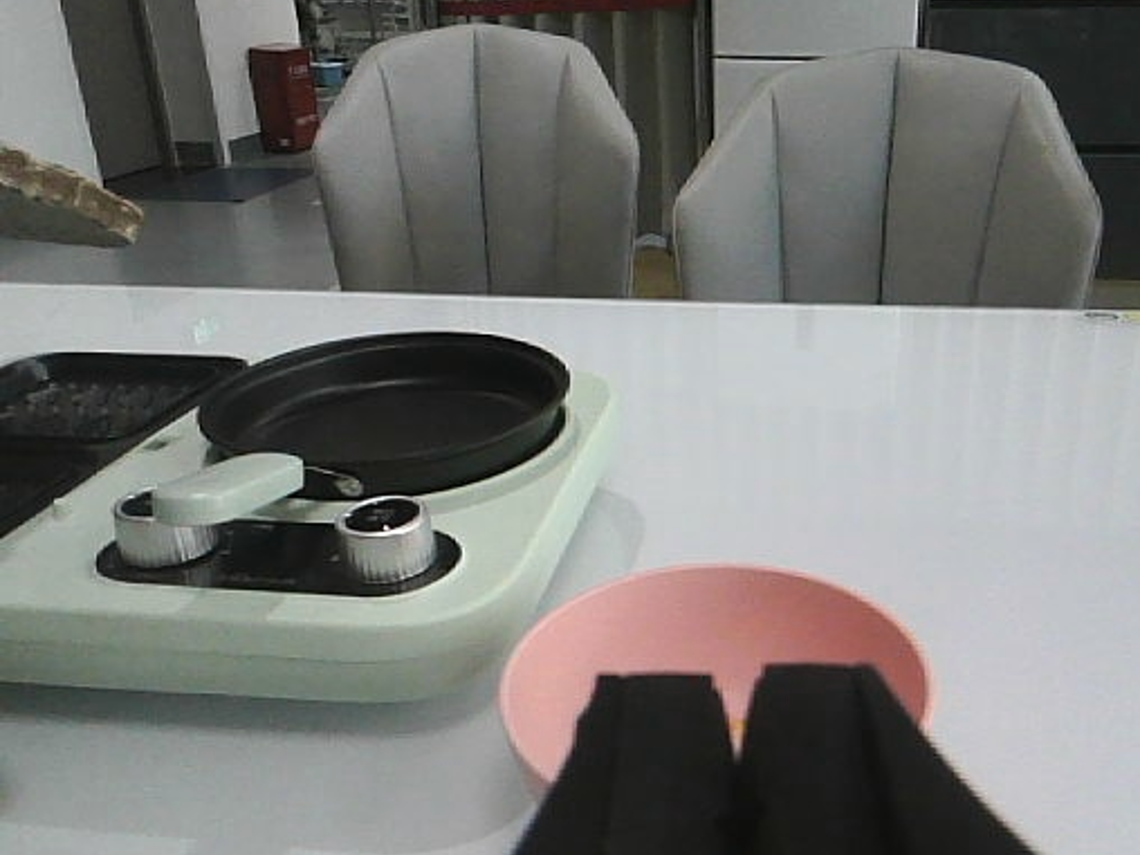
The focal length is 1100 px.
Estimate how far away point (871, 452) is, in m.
0.635
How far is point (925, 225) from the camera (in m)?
1.309
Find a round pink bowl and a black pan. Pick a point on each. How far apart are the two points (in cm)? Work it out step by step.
Round pink bowl: pixel (725, 622), depth: about 39.0 cm
Black pan: pixel (416, 411), depth: about 54.4 cm
Offset across the image: about 17.1 cm
Depth offset = 54.4 - 39.0 = 15.4 cm
Total distance = sqrt(offset across the image^2 + depth offset^2) = sqrt(17.1^2 + 15.4^2) = 23.0 cm
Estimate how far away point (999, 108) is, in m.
1.264
